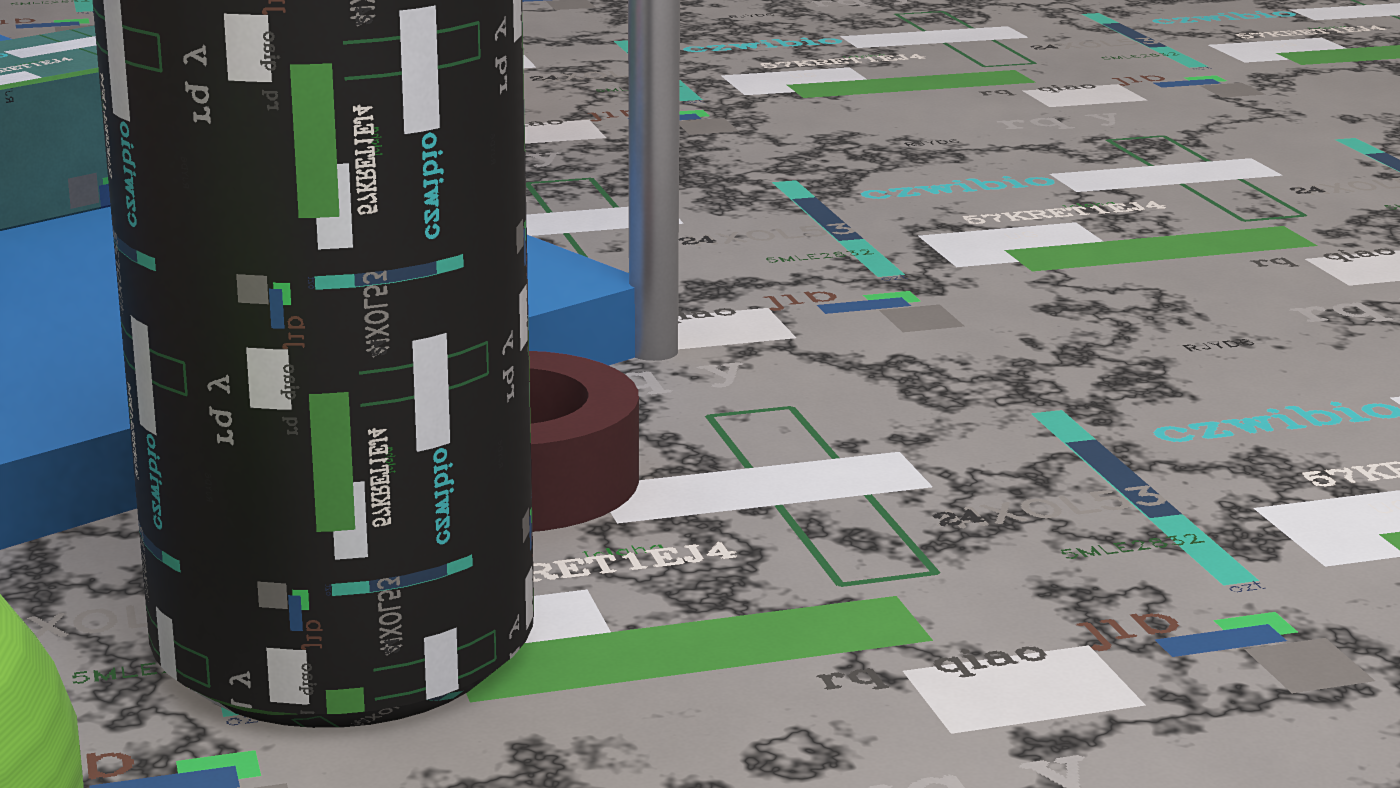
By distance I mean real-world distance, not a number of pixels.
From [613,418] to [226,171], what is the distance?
137 mm

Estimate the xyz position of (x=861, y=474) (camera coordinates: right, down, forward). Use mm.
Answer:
(34, 17, 494)

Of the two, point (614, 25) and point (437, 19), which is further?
point (614, 25)

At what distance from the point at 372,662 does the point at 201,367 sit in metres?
0.057

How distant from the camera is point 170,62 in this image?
1.146 feet

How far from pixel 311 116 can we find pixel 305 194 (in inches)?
0.48

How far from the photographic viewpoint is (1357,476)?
49.5cm

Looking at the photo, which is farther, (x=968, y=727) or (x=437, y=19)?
(x=968, y=727)

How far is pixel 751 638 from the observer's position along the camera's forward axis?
425 millimetres

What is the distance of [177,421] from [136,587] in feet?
0.259

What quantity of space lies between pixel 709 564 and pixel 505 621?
0.064m

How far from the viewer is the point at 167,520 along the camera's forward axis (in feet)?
1.258

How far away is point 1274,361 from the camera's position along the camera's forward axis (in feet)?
1.834

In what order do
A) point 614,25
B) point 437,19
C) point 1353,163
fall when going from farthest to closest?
1. point 614,25
2. point 1353,163
3. point 437,19

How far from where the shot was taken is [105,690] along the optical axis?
40.4 centimetres

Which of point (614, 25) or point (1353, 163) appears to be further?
point (614, 25)

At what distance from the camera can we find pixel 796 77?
2.672 feet

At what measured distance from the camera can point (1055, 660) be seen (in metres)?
0.418

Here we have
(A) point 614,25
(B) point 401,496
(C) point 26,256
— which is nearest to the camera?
(B) point 401,496

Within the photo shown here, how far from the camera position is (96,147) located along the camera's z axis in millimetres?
598

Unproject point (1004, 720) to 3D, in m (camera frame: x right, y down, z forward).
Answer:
(0.052, 0.056, 0.398)

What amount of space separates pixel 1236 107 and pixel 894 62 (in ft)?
0.410

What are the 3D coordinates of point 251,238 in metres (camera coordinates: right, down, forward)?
(-0.068, -0.024, 0.355)
